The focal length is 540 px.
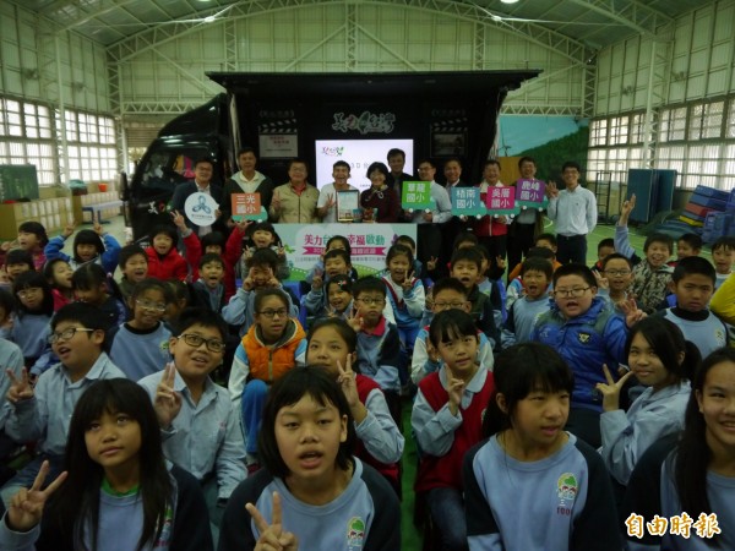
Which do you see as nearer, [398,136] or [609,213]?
[398,136]

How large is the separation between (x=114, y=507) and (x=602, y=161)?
2394 cm

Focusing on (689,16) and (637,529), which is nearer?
(637,529)

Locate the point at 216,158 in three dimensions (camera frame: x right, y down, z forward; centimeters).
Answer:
(-221, -171, 789)

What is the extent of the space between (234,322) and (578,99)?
22839mm

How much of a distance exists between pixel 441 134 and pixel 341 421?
20.4 feet

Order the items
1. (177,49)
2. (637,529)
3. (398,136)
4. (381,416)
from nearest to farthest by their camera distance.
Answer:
(637,529) < (381,416) < (398,136) < (177,49)

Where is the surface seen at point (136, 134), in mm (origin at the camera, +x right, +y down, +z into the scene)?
(-9966, -6106, 23297)

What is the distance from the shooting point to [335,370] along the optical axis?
8.11ft

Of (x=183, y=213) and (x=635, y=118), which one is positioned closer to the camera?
(x=183, y=213)

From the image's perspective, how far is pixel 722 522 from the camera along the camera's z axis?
1.69m

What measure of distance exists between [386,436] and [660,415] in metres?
1.08

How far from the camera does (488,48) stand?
2173 cm

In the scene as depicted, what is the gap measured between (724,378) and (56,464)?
272 centimetres

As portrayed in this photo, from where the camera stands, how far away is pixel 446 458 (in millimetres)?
2520

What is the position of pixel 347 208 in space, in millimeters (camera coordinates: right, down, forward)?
(-220, -728, 5887)

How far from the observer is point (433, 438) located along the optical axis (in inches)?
94.0

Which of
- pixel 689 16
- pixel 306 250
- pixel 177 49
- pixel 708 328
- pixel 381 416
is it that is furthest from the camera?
pixel 177 49

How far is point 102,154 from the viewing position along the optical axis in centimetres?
2200

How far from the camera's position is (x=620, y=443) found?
2154 mm

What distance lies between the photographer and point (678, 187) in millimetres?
17203

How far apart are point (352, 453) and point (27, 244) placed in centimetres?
473

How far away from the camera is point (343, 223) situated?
5602mm
